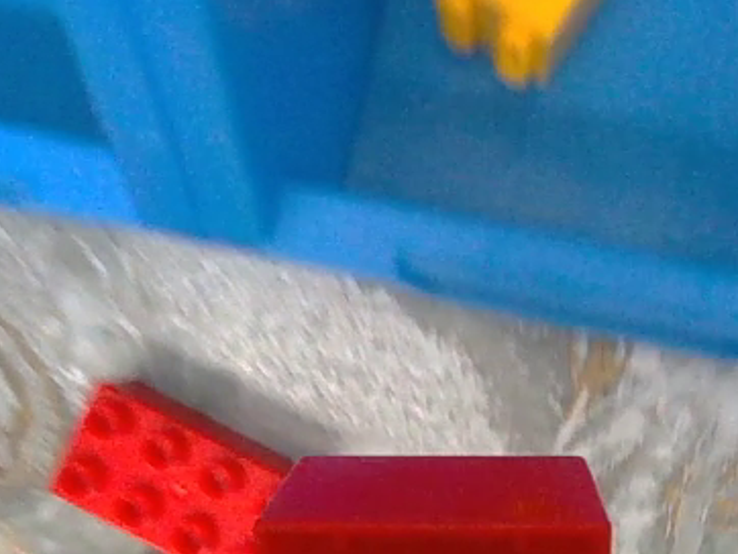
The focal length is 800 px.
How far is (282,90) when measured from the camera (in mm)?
152

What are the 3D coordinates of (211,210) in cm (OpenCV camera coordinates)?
(-2.9, -1.2, 15.4)

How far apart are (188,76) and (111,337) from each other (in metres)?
0.115

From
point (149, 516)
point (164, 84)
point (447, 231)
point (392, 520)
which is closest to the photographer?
point (392, 520)

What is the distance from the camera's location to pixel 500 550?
66mm

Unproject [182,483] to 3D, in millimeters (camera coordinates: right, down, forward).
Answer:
(-46, 52, 197)

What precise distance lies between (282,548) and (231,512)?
5.24 inches

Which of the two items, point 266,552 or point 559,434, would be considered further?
point 559,434

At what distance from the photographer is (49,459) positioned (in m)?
0.223

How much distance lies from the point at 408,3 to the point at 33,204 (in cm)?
10.5

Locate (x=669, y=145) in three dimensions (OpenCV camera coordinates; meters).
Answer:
(0.076, -0.033, 0.199)

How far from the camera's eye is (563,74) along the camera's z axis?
20.5 centimetres

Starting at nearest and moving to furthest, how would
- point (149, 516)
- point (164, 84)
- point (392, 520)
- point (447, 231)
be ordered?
point (392, 520) → point (164, 84) → point (447, 231) → point (149, 516)

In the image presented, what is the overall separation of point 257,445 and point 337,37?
0.104 m

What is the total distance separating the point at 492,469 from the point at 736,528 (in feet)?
0.474

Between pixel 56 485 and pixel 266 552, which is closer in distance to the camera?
pixel 266 552

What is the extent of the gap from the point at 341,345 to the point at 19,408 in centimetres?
9.3

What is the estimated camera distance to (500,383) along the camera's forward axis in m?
0.204

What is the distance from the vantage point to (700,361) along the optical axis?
0.196 meters

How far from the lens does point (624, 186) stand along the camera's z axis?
200 millimetres

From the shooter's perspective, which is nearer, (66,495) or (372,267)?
(372,267)

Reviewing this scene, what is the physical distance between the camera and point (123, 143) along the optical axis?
0.144 m

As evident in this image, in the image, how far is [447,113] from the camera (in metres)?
0.209
